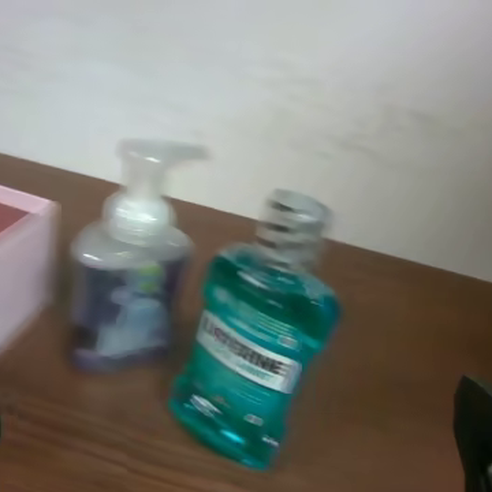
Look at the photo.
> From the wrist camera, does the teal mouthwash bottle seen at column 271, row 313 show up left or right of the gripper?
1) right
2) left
1) right
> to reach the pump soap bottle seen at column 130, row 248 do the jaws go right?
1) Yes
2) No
2) No
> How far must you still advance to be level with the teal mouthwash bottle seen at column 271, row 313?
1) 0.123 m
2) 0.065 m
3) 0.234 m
1) 0.123 m
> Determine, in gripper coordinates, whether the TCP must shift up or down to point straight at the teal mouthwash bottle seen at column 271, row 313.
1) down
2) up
1) down
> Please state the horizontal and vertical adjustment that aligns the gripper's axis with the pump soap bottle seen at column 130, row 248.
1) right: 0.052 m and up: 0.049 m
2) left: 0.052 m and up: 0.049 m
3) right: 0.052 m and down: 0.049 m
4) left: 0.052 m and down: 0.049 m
4) left: 0.052 m and down: 0.049 m
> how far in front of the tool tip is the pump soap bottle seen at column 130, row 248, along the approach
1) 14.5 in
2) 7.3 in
2) 7.3 in
